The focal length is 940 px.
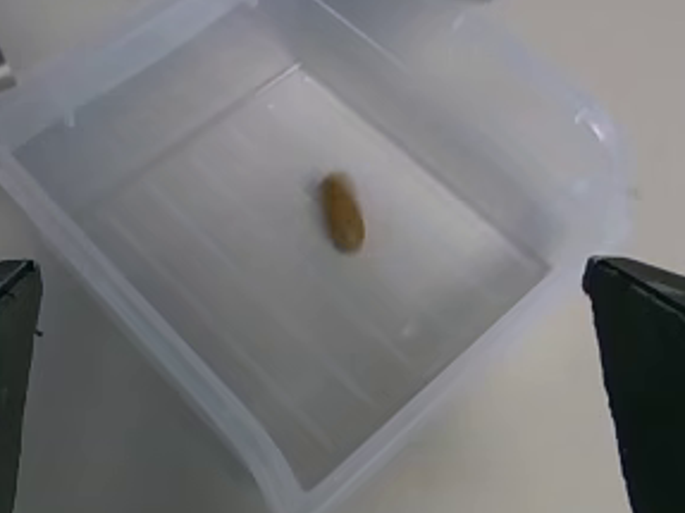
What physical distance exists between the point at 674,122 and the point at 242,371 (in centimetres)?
13.4

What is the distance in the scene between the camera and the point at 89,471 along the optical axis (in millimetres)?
196

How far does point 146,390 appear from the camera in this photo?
0.677ft

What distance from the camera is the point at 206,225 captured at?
0.733ft

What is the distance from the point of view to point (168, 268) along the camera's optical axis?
0.708 ft

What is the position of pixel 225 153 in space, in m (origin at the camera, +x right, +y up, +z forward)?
(-0.030, 0.026, 0.237)

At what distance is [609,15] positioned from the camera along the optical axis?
0.906 ft

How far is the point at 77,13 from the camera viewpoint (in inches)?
10.46

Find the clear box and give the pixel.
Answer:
[289,225]

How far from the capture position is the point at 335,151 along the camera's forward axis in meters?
0.240

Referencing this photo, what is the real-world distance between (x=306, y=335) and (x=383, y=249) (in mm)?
29

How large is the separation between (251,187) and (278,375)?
52mm

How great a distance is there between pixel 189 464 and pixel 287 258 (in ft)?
0.171

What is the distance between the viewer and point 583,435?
206 millimetres

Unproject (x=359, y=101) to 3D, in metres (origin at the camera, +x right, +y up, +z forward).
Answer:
(0.004, 0.041, 0.247)
